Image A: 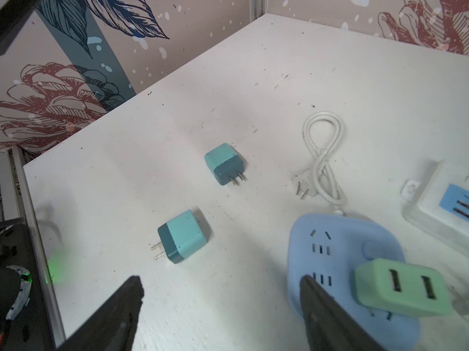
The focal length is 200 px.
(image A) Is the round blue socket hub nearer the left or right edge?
right

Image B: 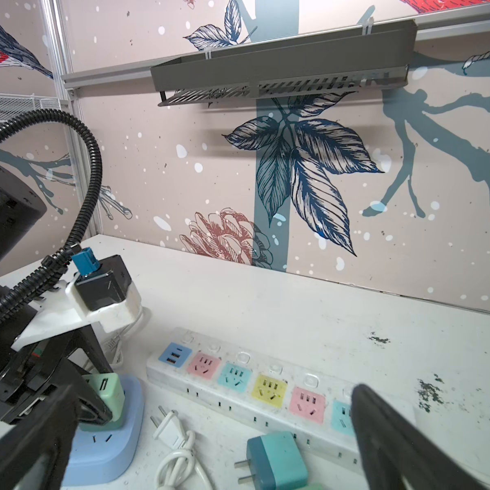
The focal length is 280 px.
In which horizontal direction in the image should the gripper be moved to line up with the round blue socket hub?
left

